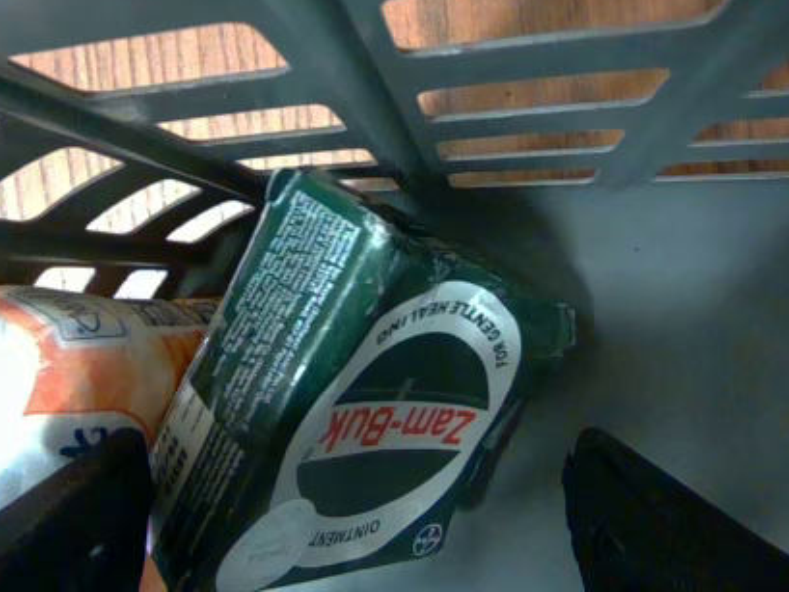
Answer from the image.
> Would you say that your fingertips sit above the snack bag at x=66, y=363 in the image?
no
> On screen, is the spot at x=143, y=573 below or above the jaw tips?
below
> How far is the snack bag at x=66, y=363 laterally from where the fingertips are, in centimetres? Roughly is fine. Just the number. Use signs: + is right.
-4
